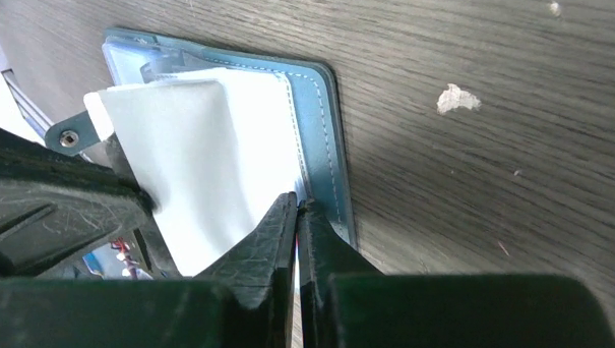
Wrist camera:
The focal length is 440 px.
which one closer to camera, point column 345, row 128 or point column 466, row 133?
point column 466, row 133

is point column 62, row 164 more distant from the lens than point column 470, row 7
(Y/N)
Y

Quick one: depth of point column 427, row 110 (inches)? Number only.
3.9

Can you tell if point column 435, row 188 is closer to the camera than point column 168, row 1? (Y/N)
Y

